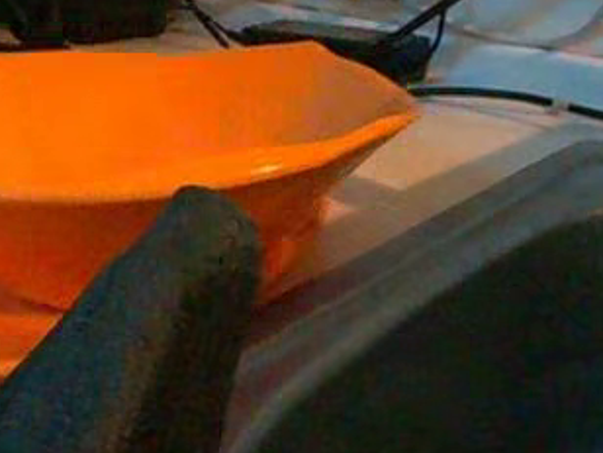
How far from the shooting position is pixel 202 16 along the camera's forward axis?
0.690 meters

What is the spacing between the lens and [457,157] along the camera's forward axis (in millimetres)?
427

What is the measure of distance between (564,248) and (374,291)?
123 millimetres

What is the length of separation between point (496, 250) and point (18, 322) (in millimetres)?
187

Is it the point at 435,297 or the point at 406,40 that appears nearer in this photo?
the point at 435,297

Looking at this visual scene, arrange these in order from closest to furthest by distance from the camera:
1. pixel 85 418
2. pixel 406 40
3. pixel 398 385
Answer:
1. pixel 85 418
2. pixel 398 385
3. pixel 406 40

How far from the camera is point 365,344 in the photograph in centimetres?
26.6

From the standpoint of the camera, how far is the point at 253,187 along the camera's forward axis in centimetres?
21.0

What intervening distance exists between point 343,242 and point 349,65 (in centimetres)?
7.7

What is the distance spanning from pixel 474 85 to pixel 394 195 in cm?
20.5

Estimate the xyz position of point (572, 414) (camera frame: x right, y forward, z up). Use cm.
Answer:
(13.5, 38.5, -9.4)

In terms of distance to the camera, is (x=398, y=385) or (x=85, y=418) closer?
(x=85, y=418)

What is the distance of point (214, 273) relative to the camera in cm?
8.6

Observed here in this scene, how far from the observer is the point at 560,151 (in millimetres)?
427

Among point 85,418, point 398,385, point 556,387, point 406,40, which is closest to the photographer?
point 85,418

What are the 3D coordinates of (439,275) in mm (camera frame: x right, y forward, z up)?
(54, 307, -19)

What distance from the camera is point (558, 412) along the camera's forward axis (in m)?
0.380

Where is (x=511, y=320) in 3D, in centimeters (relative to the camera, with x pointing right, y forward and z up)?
(9.2, 34.2, -4.1)

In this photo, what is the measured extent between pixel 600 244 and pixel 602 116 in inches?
5.68

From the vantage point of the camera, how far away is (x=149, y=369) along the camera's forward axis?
70 millimetres

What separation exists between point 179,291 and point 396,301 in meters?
0.214

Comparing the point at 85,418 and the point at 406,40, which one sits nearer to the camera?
the point at 85,418

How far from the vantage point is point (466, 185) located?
15.32 inches
